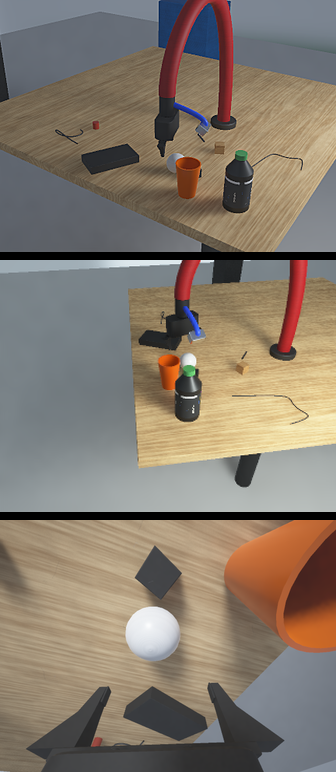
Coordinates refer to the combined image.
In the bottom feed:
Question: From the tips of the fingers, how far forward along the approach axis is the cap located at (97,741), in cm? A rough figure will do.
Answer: approximately 6 centimetres

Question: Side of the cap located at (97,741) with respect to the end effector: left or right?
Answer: left

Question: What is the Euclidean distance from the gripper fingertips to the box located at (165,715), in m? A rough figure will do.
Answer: approximately 0.15 metres

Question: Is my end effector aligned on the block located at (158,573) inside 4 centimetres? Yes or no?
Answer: no

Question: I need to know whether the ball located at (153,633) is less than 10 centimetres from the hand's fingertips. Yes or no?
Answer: yes

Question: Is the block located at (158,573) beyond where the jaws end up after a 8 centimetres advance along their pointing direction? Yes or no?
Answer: no

